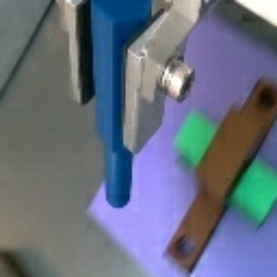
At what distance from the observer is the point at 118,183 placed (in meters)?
0.179

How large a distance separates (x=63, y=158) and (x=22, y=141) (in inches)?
3.01

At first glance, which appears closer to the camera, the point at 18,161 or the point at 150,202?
the point at 150,202

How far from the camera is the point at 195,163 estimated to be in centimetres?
34.5

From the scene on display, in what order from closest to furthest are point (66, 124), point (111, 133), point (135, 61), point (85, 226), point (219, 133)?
point (135, 61)
point (111, 133)
point (219, 133)
point (85, 226)
point (66, 124)

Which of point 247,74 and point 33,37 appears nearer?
point 247,74

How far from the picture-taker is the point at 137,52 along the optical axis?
114 millimetres

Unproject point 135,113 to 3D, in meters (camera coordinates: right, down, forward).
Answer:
(-0.002, -0.007, 0.129)

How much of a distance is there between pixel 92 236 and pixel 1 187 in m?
0.166

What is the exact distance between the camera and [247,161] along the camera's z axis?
33.7cm

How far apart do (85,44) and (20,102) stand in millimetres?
426

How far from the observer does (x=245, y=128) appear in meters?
0.313

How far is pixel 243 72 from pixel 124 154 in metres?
0.279

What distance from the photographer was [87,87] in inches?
6.02

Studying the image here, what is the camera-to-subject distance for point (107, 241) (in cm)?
45.2

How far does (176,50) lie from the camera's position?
115 mm

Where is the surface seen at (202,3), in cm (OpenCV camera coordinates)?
(1.9, -3.0, 10.6)

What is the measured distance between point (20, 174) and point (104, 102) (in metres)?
0.402

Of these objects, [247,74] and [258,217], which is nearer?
[258,217]

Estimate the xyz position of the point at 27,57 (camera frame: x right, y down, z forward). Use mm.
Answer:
(-184, -100, 548)

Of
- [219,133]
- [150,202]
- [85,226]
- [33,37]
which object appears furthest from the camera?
[33,37]

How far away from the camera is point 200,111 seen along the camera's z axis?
40.8 centimetres
